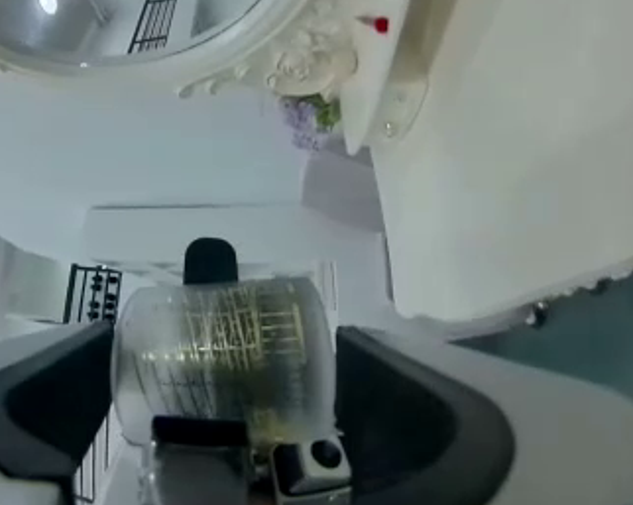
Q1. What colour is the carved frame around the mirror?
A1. White

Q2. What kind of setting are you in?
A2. I'm indoors, in a room with pale walls and ornate white furnishings.

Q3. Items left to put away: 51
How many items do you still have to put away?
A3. I still have 51 items to put away.

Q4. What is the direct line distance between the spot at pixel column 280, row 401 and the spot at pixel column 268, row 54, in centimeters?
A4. 48.2 centimetres

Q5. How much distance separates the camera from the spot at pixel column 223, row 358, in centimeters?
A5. 8.3 centimetres

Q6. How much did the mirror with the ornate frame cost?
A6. I can't tell what the mirror cost from a photo.

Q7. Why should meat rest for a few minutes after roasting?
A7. Resting lets the juices settle back into the meat, so fewer run out when it's carved.

